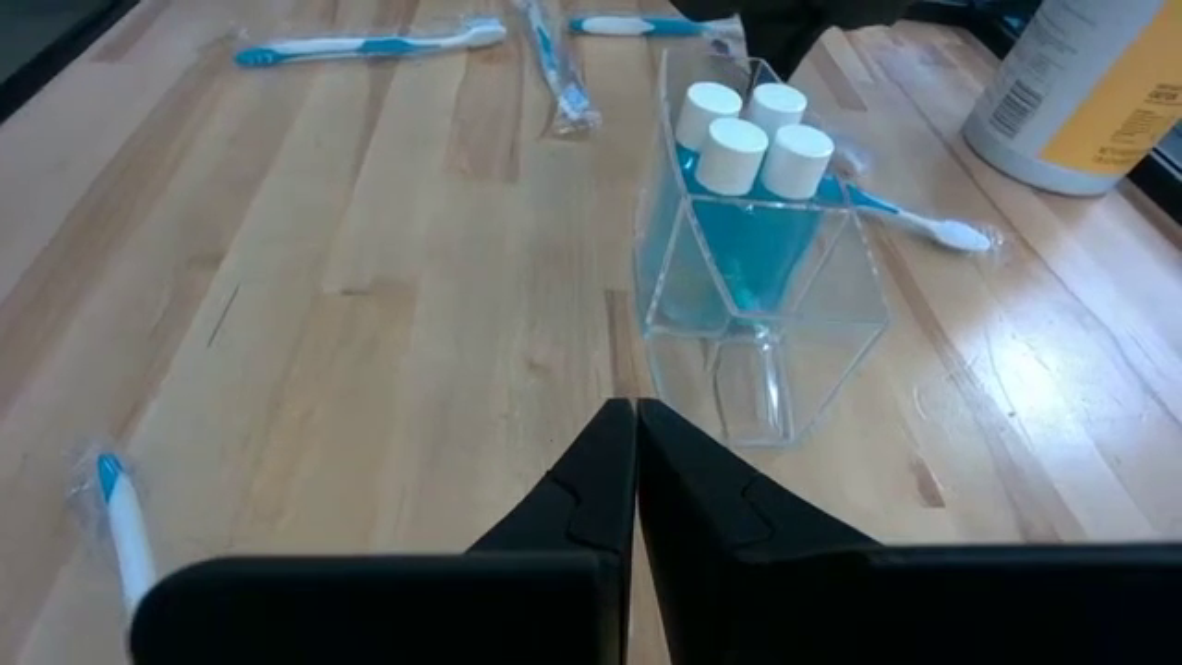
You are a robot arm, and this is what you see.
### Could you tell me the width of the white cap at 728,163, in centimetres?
2.2 centimetres

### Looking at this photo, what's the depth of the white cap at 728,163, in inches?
8.6 inches

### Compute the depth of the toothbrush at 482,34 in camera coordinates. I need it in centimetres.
44.3 centimetres

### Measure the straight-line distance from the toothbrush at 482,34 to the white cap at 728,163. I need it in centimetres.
30.4 centimetres

